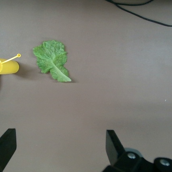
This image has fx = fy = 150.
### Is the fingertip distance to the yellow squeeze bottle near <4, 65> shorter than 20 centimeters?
Nope.

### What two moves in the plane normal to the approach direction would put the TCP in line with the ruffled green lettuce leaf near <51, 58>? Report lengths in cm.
6.0 to the left, 8.1 up

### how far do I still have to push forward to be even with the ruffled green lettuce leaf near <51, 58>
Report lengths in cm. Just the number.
39.1

